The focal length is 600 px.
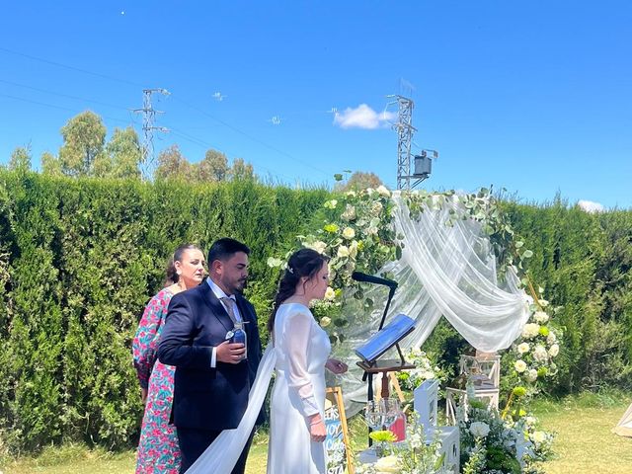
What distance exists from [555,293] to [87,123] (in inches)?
1010

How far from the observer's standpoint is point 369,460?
3.09 metres

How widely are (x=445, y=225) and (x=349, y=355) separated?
4.02 feet

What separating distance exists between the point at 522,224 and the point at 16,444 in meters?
5.91

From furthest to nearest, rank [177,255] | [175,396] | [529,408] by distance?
[529,408]
[177,255]
[175,396]

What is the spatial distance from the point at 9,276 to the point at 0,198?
60 cm

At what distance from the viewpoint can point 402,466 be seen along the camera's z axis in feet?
9.08

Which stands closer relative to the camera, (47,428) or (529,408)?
(47,428)

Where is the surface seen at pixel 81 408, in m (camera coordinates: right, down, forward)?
(-1.91, 1.39, 4.90)

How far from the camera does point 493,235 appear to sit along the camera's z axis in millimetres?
4895

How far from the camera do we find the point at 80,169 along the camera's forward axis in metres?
27.6

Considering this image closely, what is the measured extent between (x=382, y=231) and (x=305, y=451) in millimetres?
1826

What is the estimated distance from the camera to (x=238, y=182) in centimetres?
568

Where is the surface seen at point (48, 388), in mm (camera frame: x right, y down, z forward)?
(-2088, 1185, 4703)

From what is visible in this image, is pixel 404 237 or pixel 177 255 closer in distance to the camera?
pixel 177 255

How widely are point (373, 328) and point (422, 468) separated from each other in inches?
68.6

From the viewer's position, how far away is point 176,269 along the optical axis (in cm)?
332

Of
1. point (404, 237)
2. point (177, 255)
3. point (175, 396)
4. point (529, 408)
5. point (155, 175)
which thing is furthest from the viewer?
point (529, 408)

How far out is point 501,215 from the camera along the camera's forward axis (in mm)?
4914

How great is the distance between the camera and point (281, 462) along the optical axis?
2746mm

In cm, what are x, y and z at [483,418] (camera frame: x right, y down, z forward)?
(110, 119, 397)

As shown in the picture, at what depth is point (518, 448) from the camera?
3.93 metres
